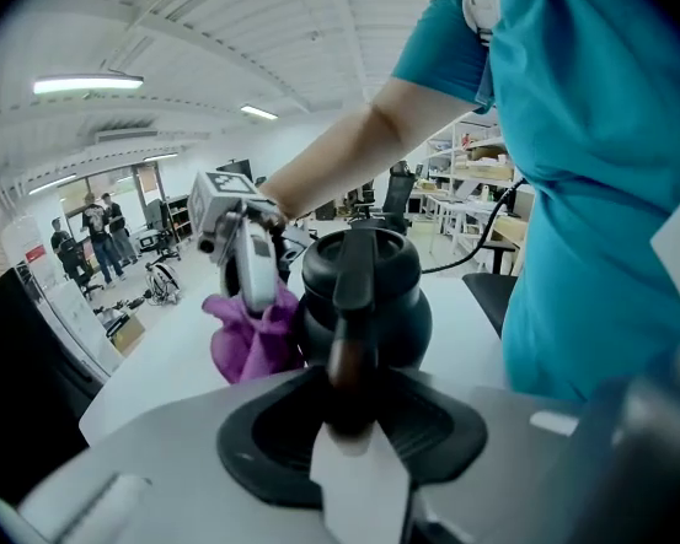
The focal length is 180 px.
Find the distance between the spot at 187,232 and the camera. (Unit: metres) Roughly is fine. 3.6 meters
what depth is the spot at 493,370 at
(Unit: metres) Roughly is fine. 0.2 meters
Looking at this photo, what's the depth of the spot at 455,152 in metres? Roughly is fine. 2.3 meters
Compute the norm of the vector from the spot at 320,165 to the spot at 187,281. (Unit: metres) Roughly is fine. 2.8 meters
